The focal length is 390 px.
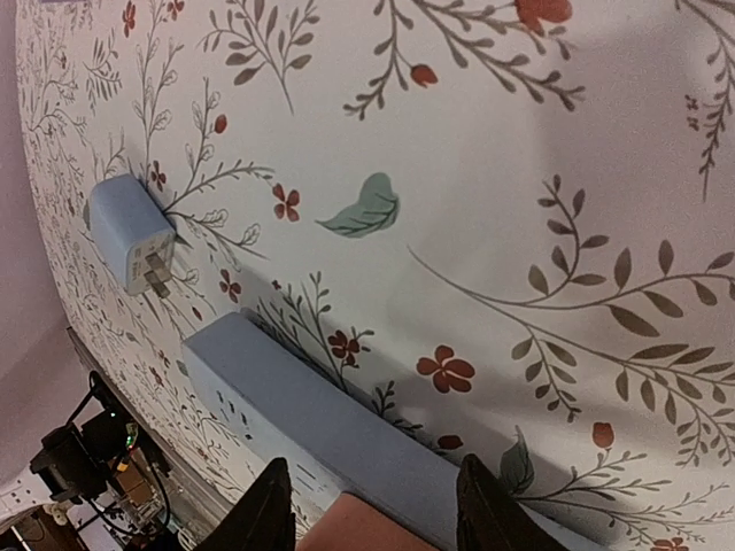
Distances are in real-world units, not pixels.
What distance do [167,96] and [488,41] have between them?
126mm

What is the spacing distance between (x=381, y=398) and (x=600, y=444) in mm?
71

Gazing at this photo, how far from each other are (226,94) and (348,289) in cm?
7.5

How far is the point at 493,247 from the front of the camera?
8.5cm

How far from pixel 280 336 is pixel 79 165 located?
0.216 meters

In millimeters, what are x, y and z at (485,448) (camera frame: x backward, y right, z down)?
(-110, 36, 54)

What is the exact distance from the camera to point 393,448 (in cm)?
11.3

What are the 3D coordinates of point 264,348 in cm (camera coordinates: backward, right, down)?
(-13.5, -3.7, 2.7)

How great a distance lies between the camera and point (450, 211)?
3.47 inches

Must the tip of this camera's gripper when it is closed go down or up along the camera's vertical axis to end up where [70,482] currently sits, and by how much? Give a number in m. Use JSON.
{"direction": "down", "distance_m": 0.209}

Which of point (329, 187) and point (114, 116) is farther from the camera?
point (114, 116)

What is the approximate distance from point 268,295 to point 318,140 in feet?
0.205

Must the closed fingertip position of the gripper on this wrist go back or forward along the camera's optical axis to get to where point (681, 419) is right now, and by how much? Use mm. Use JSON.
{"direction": "back", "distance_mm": 23}

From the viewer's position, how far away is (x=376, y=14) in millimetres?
78

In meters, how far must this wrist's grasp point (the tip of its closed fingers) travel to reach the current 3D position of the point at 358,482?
0.014

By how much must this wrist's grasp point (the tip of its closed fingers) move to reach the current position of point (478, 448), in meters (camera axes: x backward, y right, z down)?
(-0.018, 0.033, 0.002)

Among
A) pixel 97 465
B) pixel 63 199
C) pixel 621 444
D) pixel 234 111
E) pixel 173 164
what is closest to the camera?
pixel 621 444

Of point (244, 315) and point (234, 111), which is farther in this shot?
point (244, 315)

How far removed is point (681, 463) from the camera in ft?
0.240

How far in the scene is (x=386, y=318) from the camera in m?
0.112

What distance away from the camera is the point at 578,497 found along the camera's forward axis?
96 mm

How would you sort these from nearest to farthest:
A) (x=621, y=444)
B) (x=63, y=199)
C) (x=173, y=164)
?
1. (x=621, y=444)
2. (x=173, y=164)
3. (x=63, y=199)

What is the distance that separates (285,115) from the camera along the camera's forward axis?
104 mm

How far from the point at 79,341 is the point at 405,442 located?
24.06 inches

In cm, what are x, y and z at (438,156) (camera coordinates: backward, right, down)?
(-8.5, 1.5, -2.6)

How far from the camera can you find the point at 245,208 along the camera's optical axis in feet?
0.422

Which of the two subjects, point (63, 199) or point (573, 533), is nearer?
point (573, 533)
